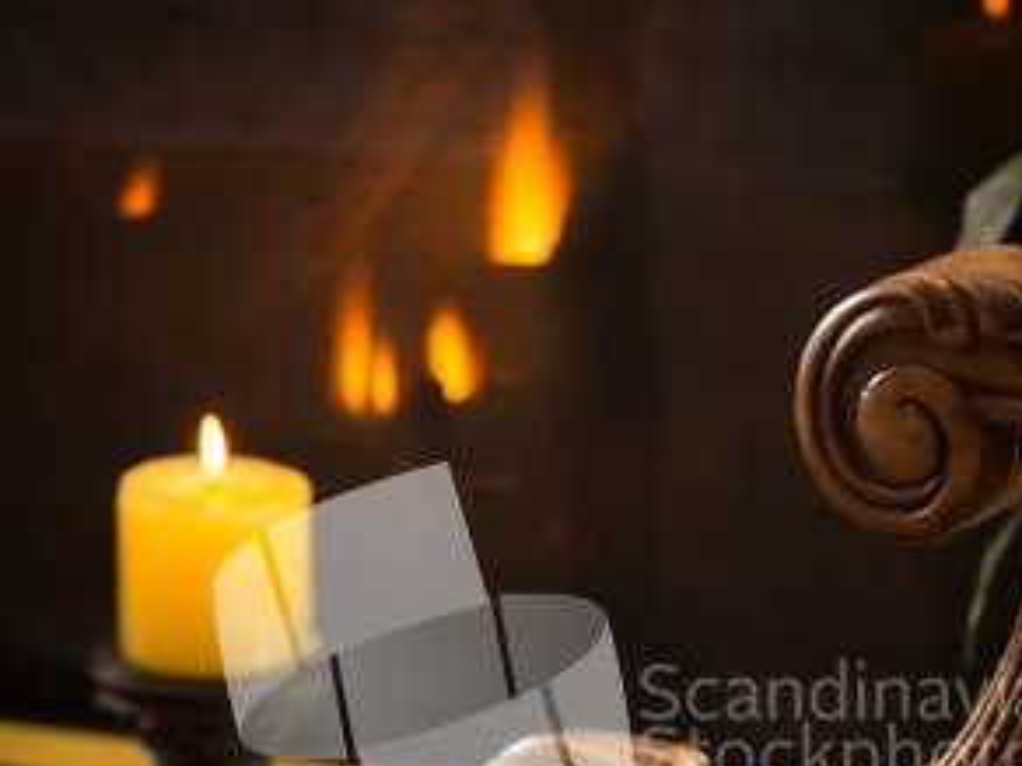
- Estimate how far from the lens the yellow candle at [194, 554] is. Answer in metres. No need to be exact. Just the number.
= 1.1
- How much is the distance from the surface at [166, 522] to the surface at [551, 71], in metres? No need to be exact. Just the number.
= 0.6
- Which one is deeper in the image, the surface at [551, 71] or the surface at [166, 522]?
= surface at [551, 71]
- Find the distance between the surface at [418, 47] and the yellow candle at [194, 554]. Answer in metres. No need to be exact. Just the number.
= 0.6
- Need depth of the surface at [418, 47] from the camera. Answer in metres. No need to be exact. Just the number.
= 1.7
